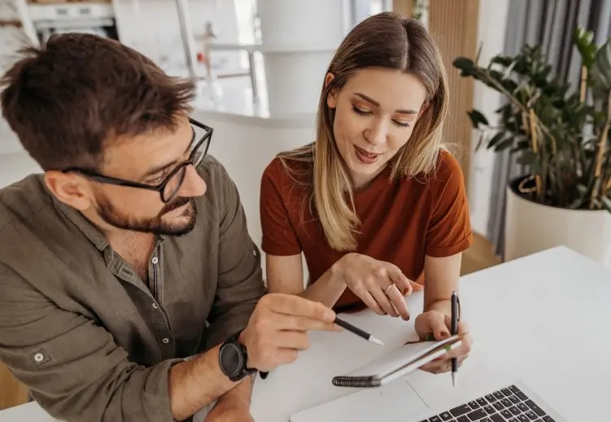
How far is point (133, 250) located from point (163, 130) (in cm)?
29

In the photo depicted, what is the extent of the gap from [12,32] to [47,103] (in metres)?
2.11

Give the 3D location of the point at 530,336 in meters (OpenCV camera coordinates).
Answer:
(0.46, 0.26, 0.93)

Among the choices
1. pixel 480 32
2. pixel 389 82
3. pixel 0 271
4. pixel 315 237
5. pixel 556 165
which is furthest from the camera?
pixel 480 32

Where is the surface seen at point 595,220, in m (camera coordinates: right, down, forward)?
(0.97, 0.03, 1.52)

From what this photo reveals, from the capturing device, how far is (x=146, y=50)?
106 inches

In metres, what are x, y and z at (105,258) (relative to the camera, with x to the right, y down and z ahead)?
(-0.38, 0.09, 0.85)

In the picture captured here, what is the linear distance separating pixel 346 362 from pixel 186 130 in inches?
21.3

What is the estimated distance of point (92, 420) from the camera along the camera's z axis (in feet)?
2.53

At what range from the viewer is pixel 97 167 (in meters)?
0.75

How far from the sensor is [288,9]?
183 centimetres

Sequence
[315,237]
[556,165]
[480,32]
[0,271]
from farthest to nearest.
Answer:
[480,32] > [556,165] > [315,237] > [0,271]

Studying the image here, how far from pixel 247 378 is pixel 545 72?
1462 millimetres

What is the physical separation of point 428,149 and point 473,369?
49cm

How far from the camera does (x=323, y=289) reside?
1.01 meters

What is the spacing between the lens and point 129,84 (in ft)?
2.38

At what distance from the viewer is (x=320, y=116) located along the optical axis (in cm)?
108

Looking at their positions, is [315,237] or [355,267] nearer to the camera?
[355,267]

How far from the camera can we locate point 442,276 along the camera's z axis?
42.4 inches

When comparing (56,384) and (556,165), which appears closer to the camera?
(56,384)

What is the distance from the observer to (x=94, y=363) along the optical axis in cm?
79

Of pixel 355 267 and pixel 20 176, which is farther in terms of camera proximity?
pixel 20 176

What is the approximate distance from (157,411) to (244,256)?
387 mm
